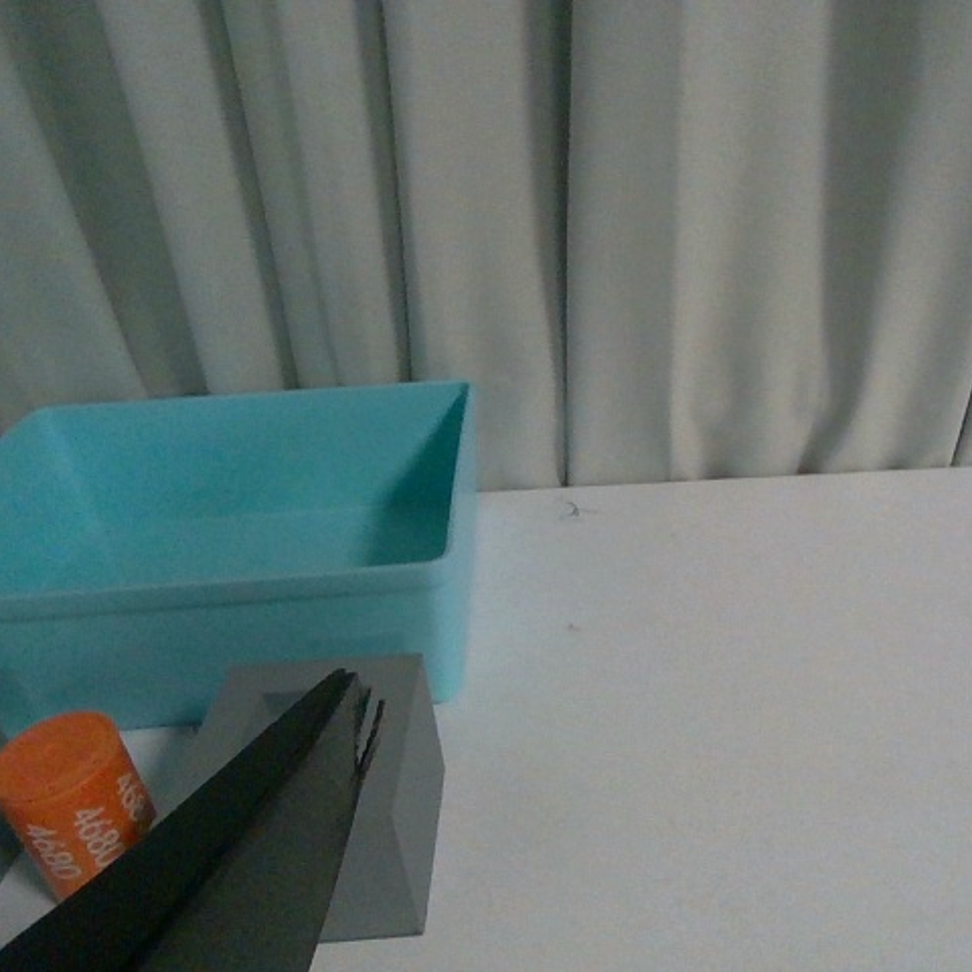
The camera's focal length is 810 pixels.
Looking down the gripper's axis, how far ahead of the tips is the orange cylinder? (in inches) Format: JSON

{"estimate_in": 5.7}

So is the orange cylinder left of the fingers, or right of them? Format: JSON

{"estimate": "left"}

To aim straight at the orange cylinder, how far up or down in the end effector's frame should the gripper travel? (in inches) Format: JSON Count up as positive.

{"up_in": -7.6}

